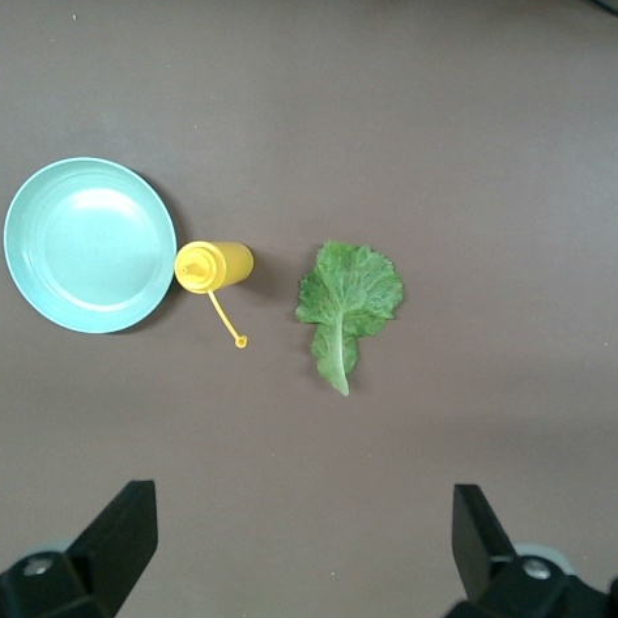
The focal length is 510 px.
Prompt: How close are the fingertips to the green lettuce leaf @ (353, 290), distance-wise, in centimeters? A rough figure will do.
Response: 43 centimeters.

